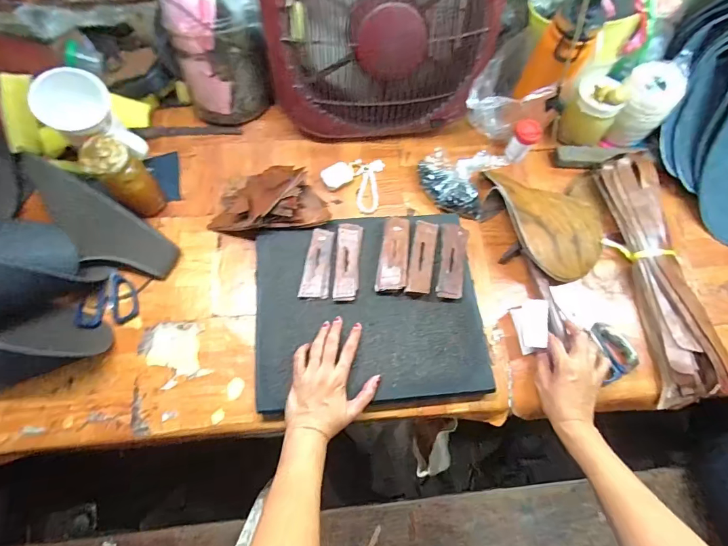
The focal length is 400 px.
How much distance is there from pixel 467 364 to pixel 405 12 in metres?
0.495

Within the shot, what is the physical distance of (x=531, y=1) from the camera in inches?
27.52

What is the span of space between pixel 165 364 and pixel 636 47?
93.5 cm

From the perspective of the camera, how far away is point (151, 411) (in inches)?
21.93

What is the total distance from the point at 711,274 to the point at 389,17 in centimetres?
65.6

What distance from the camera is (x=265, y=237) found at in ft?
2.058

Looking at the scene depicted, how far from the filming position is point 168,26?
2.035ft

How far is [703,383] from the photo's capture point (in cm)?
56.1

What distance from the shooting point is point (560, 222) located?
650mm

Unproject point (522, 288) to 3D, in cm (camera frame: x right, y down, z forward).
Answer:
(25.8, 2.6, 64.4)

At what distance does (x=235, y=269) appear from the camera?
2.112ft

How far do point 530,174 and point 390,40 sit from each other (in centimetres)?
36.1

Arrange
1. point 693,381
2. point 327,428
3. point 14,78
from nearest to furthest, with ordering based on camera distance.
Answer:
point 327,428, point 693,381, point 14,78

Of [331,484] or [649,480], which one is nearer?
[649,480]

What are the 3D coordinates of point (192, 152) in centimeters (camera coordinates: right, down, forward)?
(-30.6, -21.6, 70.7)

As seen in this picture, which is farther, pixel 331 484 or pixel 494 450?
pixel 494 450

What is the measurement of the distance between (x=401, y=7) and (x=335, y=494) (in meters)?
1.083

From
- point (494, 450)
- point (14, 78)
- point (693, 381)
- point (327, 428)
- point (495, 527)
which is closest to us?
point (327, 428)

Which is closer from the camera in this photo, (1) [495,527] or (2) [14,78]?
(2) [14,78]

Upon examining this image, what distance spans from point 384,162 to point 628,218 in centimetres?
42.3

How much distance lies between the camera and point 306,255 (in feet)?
2.028

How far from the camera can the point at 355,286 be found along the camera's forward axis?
594 millimetres

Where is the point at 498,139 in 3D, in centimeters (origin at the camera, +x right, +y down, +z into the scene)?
(25.0, -24.8, 73.6)
